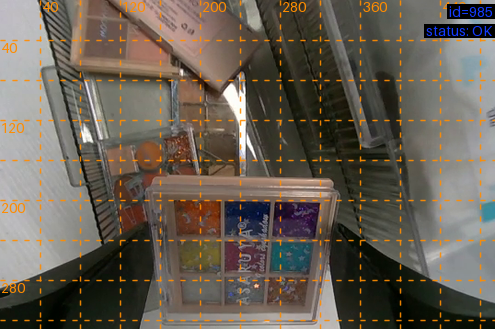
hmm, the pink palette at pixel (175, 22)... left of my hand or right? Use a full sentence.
The pink palette at pixel (175, 22) is positioned to the gripper's left.
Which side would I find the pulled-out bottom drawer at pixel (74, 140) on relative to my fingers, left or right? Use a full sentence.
Aligning the TCP with the pulled-out bottom drawer at pixel (74, 140) requires a shift to the left.
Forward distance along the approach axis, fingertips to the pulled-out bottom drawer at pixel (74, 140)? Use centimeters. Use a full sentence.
The forward distance from the fingertips along the approach axis to the pulled-out bottom drawer at pixel (74, 140) is 7.1 centimeters.
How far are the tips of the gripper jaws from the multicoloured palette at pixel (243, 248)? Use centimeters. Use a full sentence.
Distance from the claw tips to the multicoloured palette at pixel (243, 248) is estimated at 1.0 centimeters.
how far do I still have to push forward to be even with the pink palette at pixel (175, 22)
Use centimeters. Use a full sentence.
In the pointing direction, the distance still to close between the jaws and the pink palette at pixel (175, 22) is 13.9 centimeters.
